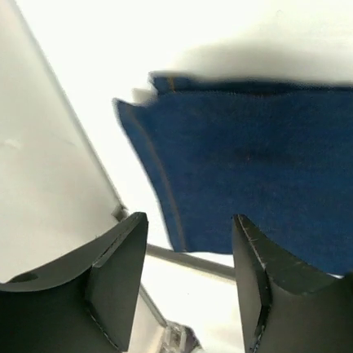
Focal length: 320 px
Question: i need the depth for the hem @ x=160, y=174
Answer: around 24.5 centimetres

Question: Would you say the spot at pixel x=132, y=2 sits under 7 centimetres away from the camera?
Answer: no

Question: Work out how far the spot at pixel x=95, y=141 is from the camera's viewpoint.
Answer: around 25.4 centimetres

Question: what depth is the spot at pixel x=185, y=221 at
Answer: around 27.8 centimetres

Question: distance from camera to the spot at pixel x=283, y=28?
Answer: around 13.6 centimetres

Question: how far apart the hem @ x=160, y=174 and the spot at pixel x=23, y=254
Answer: around 16.6 centimetres

